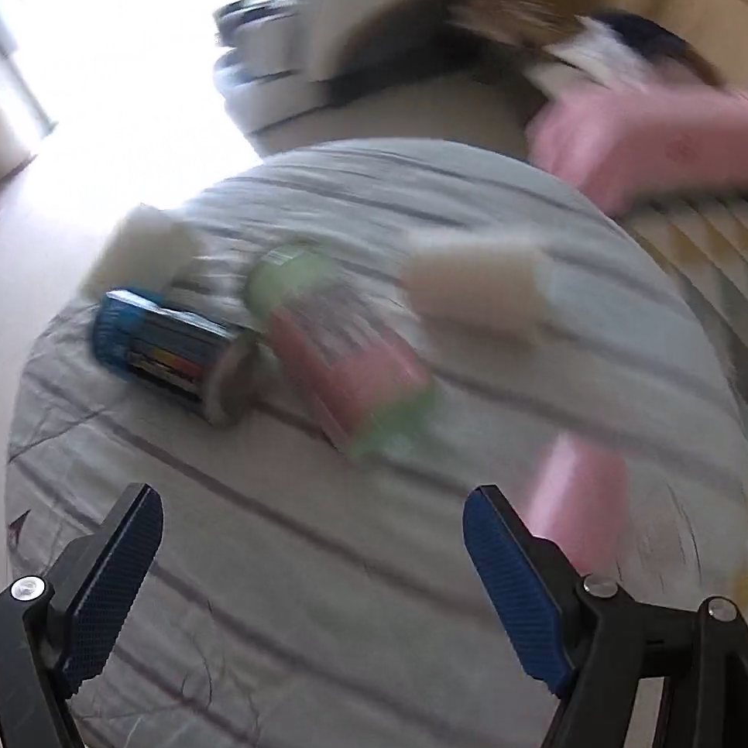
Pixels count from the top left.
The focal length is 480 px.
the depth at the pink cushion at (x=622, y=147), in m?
0.623
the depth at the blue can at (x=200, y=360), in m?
0.271
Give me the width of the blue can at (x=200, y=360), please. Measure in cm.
5.3
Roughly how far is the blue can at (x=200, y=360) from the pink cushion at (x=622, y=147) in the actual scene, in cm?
78.4
